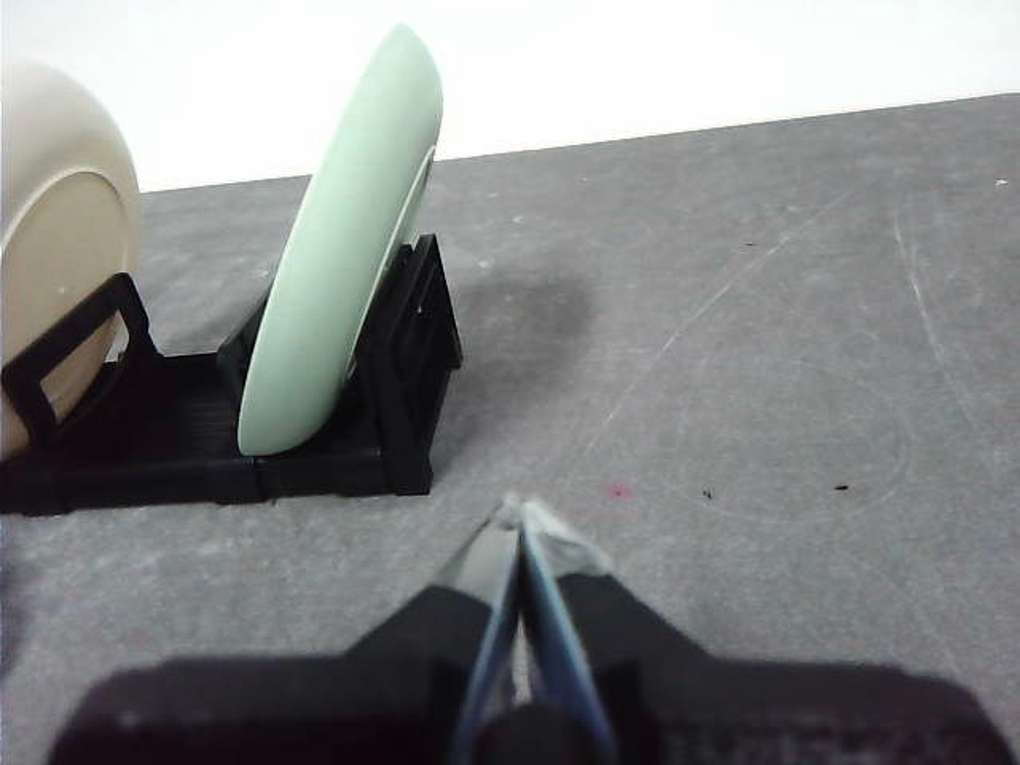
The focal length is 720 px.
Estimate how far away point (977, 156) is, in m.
0.552
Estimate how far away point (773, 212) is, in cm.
52.4
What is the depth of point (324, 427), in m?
0.325
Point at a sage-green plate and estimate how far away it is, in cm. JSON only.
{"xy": [356, 215], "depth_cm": 23.8}
